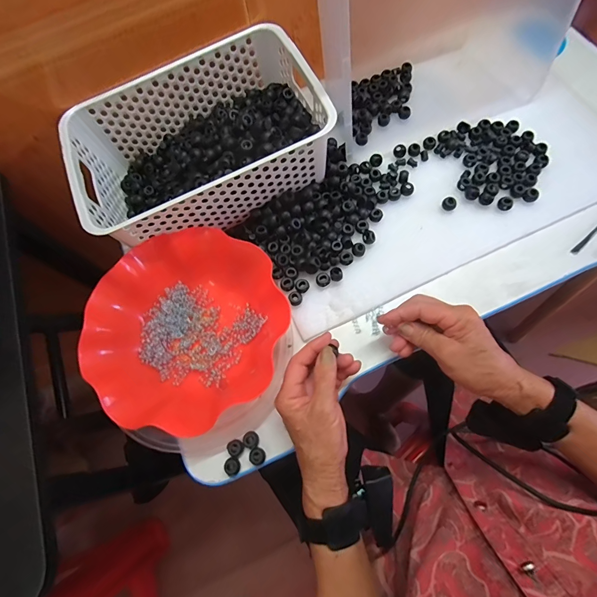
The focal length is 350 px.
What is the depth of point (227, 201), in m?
0.41
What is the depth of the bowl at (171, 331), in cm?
41.1
